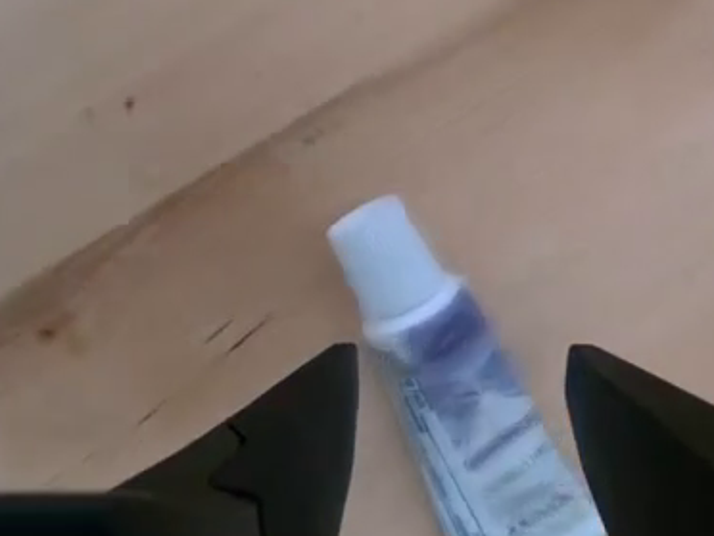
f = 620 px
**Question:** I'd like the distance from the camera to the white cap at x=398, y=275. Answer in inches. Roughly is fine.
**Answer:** 5 in.

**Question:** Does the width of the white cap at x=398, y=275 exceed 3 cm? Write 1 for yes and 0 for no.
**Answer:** 0

